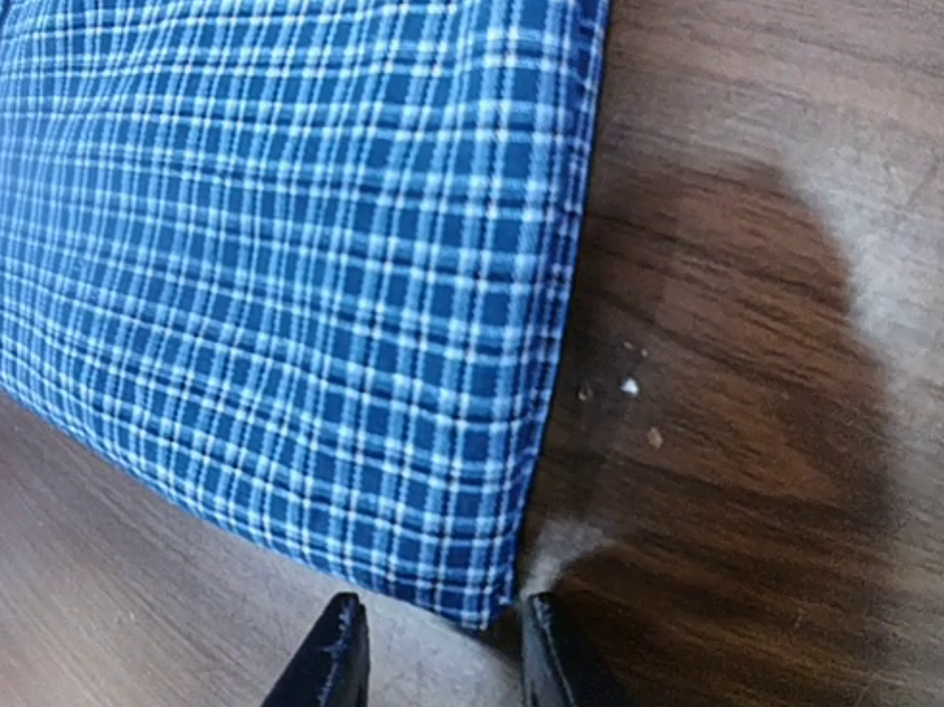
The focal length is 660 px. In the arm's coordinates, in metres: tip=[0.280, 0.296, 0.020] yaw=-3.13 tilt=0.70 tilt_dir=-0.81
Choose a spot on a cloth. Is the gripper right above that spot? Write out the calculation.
Cloth: pixel (243, 97)
Going straight down, the gripper lands at: (445, 627)
Error right in the picture ≈ -0.031 m
Error up in the picture ≈ 0.085 m
Picture right, in the arm's axes = (cos(yaw), sin(yaw)) = (cos(-3.13), sin(-3.13)) = (-1.000, -0.012)
Picture up, in the arm's axes = (-sin(yaw), cos(yaw)) = (0.012, -1.000)
Move = error right × picture right + error up × picture up = -0.031 × (-1.000, -0.012) + 0.085 × (0.012, -1.000) = (0.032, -0.085) m
New position = tip + move = (0.280, 0.296) + (0.032, -0.085) = (0.312, 0.211) m
Distance to move = √(0.032² + (-0.085)²) = 0.091 m
Lined up (within 0.02 m)? 0.091 ≥ 0.02, so no
